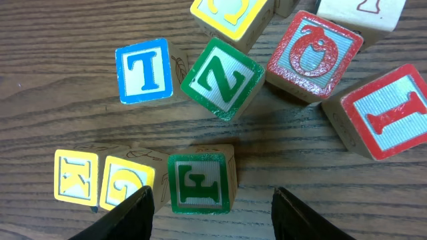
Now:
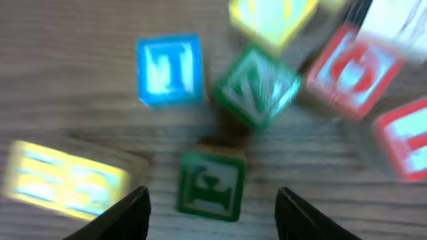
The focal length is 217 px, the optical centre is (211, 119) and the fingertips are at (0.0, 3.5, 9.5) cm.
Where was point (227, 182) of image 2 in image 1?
[212, 177]
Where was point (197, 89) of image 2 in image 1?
[169, 88]
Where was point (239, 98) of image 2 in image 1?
[208, 93]
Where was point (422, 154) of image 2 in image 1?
[387, 133]
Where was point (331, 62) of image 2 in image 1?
[288, 50]
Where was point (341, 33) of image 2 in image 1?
[298, 19]
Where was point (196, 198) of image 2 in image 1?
[187, 196]
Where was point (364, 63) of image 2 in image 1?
[322, 47]
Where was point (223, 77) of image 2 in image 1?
[191, 74]
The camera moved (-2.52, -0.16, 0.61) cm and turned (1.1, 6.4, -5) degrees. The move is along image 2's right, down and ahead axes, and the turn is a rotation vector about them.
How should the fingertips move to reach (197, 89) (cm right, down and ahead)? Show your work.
Same point in image 1: (169, 88)
Lens distortion: small
Corrected for the turn = (169, 88) rotated by (-1.1, -6.4, 5) degrees = (146, 87)
Parallax in x = 146 − 197 = -51 px
Pixels from centre = 146 − 211 = -65 px
Depth = (focal length × move right − pixels from centre × move ahead) / parallax = (217 × (-2.52) − (-65) × 0.61) / (-51) = (-546.84 − (-39.65)) / (-51) = -507.19 / (-51) = 9.9 cm
Right of the camera = (x − centre x) × depth / focal length = (197 − 211) × 9.9 / 217 = -0.6 cm
Down from the camera = (y − centre y) × depth / focal length = (89 − 119) × 9.9 / 217 = -1.4 cm
Offset = (right, down, depth) − fingertips = (-0.6, -1.4, 9.9) − (0.0, 3.5, 9.5) = (-0.6, -4.9, 0.4) cm
Between the fingers? no
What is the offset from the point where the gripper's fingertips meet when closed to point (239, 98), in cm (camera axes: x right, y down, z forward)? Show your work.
Same point in image 1: (208, 93)
Lens distortion: small
Corrected for the turn = (208, 93) rotated by (-1.1, -6.4, 5) degrees = (186, 96)
Parallax in x = 186 − 239 = -53 px
Pixels from centre = 186 − 211 = -25 px
Depth = (focal length × move right − pixels from centre × move ahead) / parallax = (217 × (-2.52) − (-25) × 0.61) / (-53) = (-546.84 − (-15.25)) / (-53) = -531.59 / (-53) = 10.0 cm
Right of the camera = (x − centre x) × depth / focal length = (239 − 211) × 10.0 / 217 = 1.3 cm
Down from the camera = (y − centre y) × depth / focal length = (98 − 119) × 10.0 / 217 = -1.0 cm
Offset = (right, down, depth) − fingertips = (1.3, -1.0, 10.0) − (0.0, 3.5, 9.5) = (1.3, -4.5, 0.5) cm
Between the fingers? no
